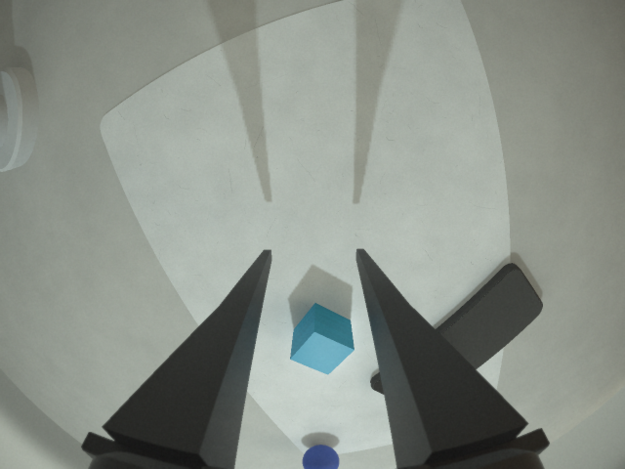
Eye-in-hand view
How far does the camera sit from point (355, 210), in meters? 0.166 m
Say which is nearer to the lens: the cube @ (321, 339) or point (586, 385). The cube @ (321, 339)
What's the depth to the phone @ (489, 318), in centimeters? 18.7 cm
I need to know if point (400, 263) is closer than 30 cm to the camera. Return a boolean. True
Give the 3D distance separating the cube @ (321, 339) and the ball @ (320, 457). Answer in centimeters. 19.7 cm
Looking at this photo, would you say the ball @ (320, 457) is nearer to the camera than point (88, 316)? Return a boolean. False
